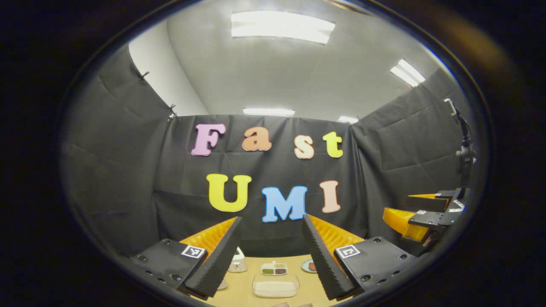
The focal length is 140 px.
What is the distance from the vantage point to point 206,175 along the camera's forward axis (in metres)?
1.031

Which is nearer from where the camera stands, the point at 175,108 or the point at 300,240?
the point at 300,240

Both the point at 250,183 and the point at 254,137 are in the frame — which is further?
the point at 254,137

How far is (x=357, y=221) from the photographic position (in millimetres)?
779

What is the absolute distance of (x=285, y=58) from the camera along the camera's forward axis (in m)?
1.725

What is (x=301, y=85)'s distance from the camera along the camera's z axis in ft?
7.825

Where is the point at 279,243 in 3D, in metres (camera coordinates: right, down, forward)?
(0.041, 0.824, 0.907)

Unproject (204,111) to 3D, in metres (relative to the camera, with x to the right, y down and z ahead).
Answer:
(-1.755, -1.262, 2.970)

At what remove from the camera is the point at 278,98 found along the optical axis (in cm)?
280.4

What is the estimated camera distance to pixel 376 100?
2403 mm

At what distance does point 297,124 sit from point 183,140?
1149 millimetres

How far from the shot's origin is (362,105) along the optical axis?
270.9cm

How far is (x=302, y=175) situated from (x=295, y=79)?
2.172m

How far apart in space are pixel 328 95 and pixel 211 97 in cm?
265.1

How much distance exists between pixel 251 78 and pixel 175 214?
8.727 feet

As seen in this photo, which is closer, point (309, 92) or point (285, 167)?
point (285, 167)

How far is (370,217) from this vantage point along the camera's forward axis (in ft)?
2.352
